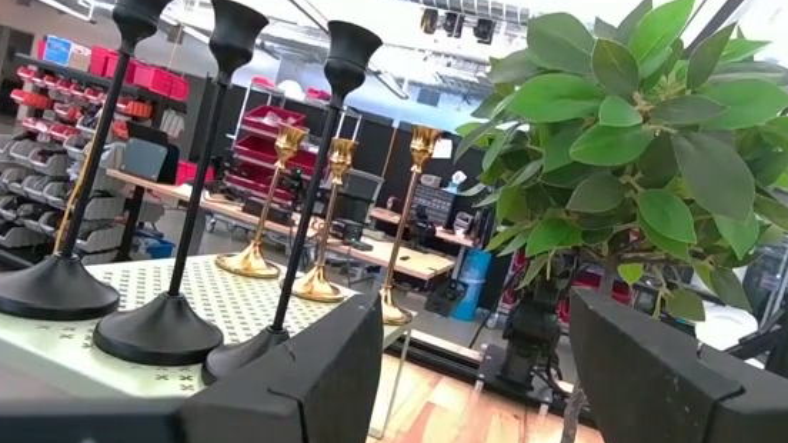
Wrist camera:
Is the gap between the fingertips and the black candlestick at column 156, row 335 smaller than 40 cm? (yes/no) yes
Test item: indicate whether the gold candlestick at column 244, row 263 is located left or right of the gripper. I'd say left.
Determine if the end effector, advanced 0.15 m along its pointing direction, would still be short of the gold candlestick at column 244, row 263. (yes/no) yes
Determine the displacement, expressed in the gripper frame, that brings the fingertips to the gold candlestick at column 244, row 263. Shift 21.0 cm to the left, 13.9 cm down and 33.6 cm forward.
